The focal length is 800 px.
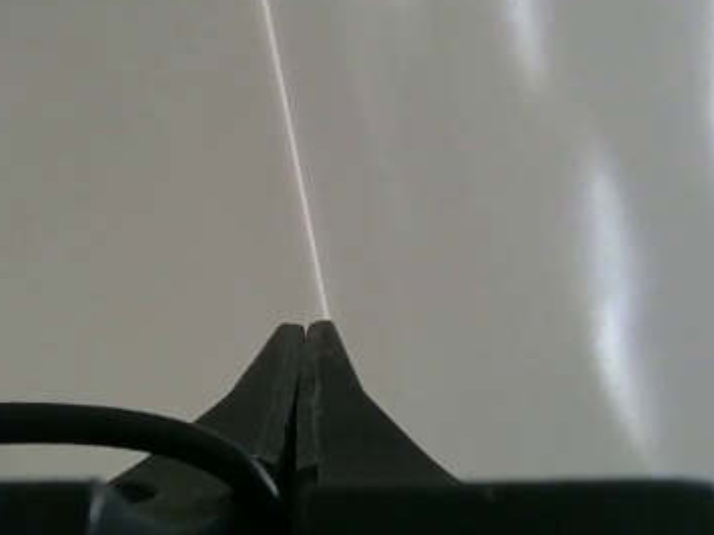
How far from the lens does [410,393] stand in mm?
667

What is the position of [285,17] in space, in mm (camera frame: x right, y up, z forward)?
(-44, 156, 488)

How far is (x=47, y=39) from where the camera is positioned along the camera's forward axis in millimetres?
446

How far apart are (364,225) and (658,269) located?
24.9cm

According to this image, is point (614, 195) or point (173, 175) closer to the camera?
point (173, 175)

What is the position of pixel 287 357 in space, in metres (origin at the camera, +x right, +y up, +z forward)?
(-0.011, -0.014, 0.122)

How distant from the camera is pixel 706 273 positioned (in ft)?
2.145

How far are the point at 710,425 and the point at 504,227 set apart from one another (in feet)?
1.021

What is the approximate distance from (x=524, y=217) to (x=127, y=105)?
300 millimetres

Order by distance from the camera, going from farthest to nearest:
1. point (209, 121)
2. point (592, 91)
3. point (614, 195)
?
point (614, 195) > point (592, 91) > point (209, 121)

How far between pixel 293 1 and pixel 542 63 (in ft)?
0.585

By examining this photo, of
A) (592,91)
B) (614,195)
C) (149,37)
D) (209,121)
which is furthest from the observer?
(614,195)

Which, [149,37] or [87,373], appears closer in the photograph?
[149,37]

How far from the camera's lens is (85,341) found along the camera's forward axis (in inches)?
21.84

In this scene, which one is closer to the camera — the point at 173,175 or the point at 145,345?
the point at 173,175

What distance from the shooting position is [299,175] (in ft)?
1.777

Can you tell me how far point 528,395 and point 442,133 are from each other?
26.2 centimetres

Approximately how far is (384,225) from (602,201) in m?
0.169

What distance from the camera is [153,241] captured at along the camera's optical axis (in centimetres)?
53.1

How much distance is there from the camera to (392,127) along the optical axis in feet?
1.789

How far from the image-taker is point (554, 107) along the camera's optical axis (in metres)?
0.561

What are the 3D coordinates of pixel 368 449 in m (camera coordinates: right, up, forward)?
(0.001, -0.020, 0.088)

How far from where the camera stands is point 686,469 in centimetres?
77.0
